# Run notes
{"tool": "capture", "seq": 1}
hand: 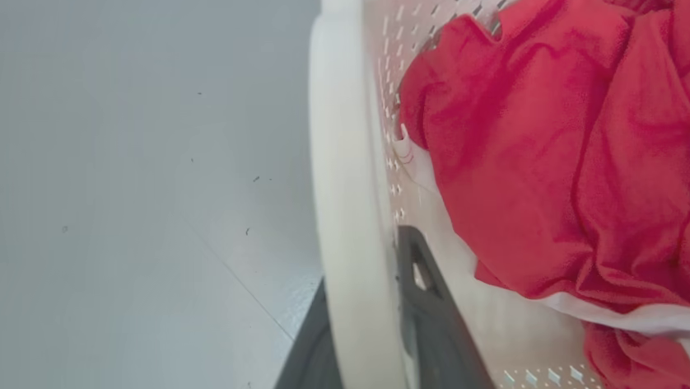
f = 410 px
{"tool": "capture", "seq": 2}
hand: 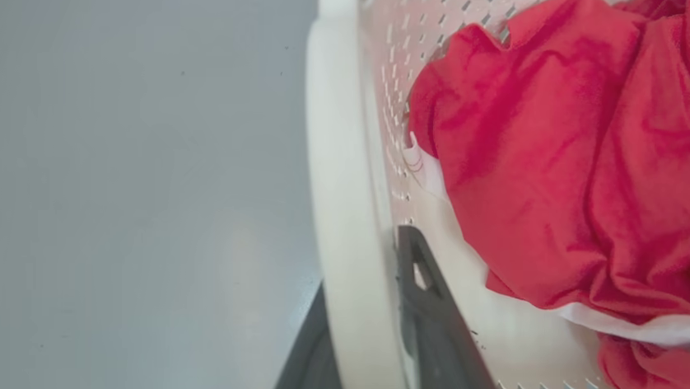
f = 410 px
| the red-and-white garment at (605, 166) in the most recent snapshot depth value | 6.6 in |
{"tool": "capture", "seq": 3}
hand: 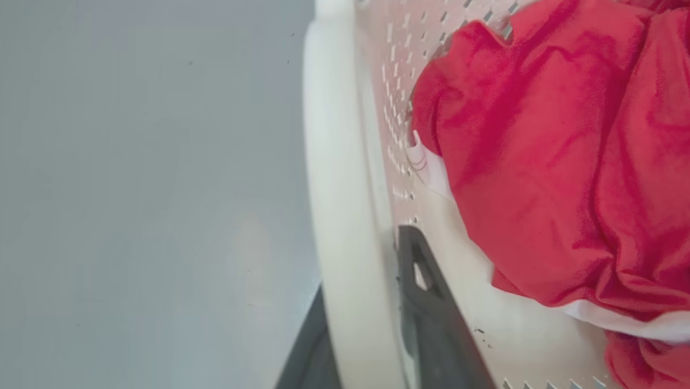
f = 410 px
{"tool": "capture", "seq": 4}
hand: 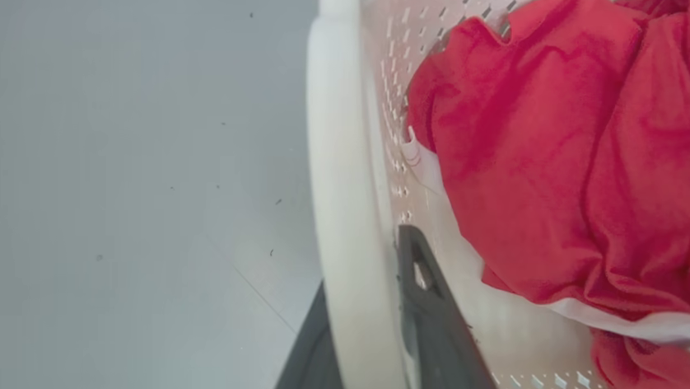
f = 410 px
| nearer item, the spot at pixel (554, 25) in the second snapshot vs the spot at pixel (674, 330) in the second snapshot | the spot at pixel (674, 330) in the second snapshot |
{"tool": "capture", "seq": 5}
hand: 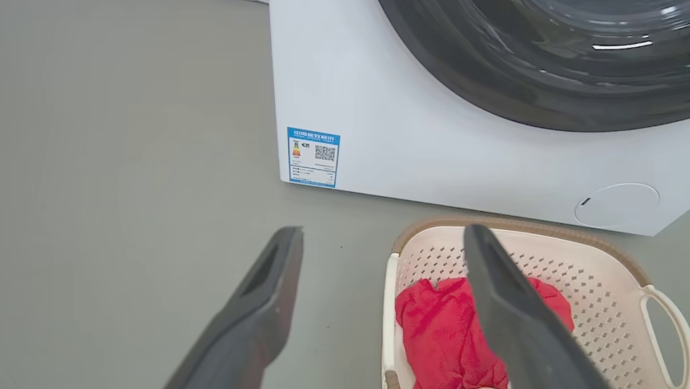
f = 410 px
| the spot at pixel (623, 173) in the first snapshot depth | 6.4 in |
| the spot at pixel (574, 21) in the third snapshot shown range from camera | 6.4 in |
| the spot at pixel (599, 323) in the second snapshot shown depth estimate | 6.4 in |
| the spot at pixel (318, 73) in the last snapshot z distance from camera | 17.4 in |
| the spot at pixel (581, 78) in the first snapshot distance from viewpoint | 6.8 in |
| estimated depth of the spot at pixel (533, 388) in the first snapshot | 7.4 in |
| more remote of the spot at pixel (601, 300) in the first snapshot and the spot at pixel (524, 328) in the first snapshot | the spot at pixel (524, 328) in the first snapshot |
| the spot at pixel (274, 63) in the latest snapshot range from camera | 17.4 in |
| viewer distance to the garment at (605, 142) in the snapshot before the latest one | 6.6 in |
